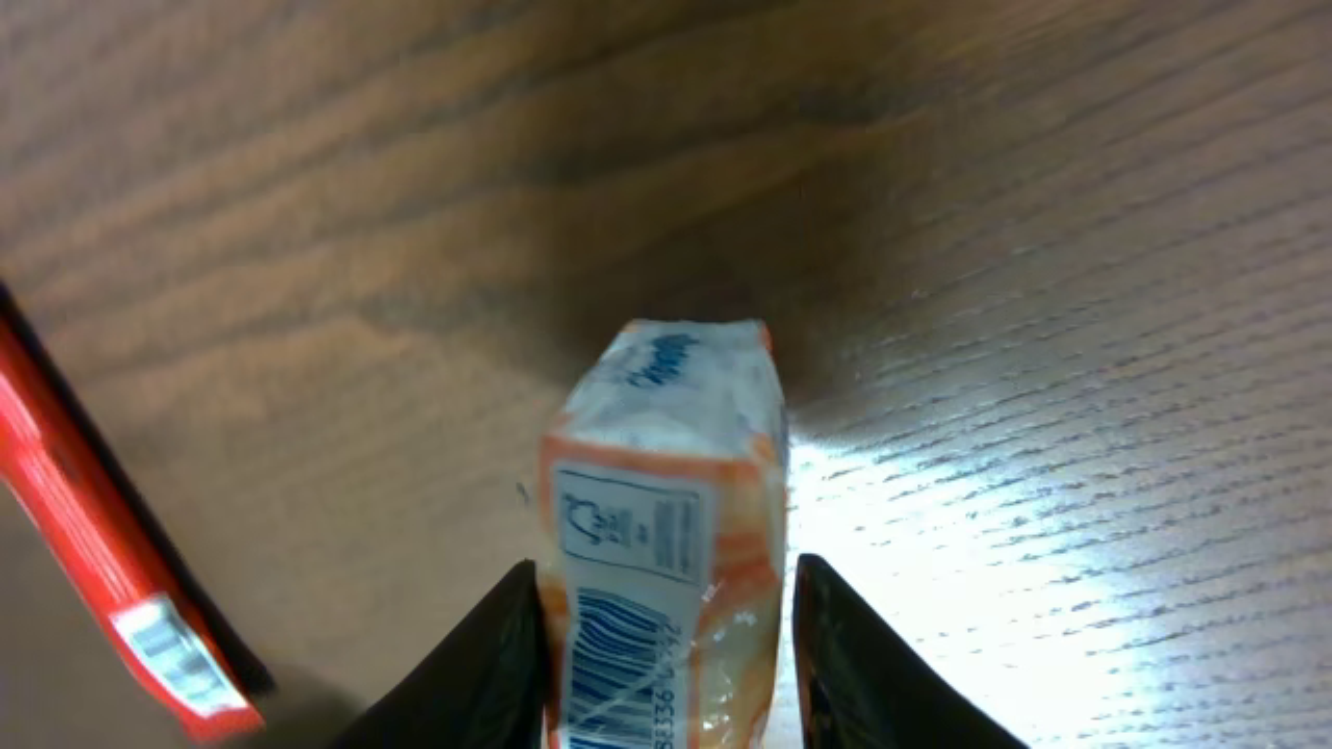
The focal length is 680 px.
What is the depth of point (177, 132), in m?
0.132
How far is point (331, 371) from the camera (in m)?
0.140
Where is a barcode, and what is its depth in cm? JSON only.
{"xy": [169, 648], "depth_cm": 16.0}
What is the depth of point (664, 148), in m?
0.112
